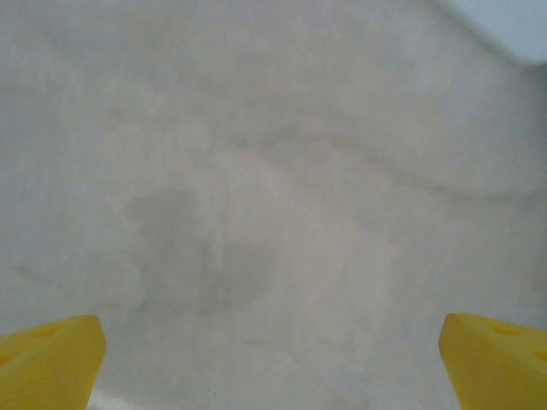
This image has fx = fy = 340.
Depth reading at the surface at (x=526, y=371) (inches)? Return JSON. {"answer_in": 2.5}
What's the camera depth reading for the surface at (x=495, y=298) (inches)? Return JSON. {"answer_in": 8.8}
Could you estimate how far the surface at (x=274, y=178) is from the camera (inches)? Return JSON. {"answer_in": 7.1}
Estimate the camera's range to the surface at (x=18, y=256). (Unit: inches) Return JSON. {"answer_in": 5.7}
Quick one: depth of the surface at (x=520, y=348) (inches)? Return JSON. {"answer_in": 2.7}
